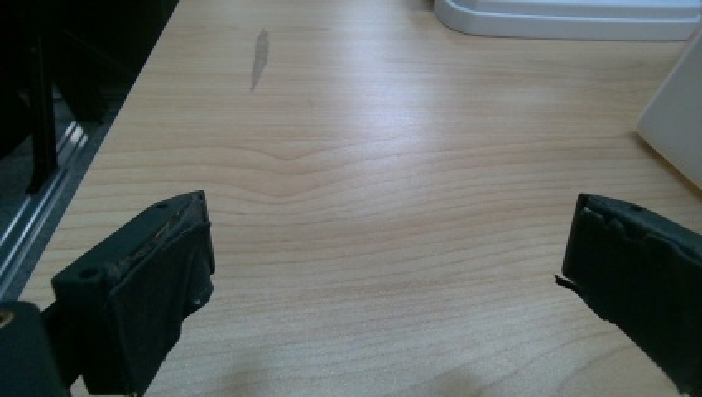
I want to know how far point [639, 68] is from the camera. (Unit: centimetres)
Around 31.2 cm.
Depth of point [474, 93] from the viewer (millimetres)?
It's roughly 264 mm from the lens.
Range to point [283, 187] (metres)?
Close to 0.181 m.
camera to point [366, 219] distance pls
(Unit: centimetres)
Around 17.1 cm.
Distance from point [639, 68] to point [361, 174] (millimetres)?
Approximately 292 mm.
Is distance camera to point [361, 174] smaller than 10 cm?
No
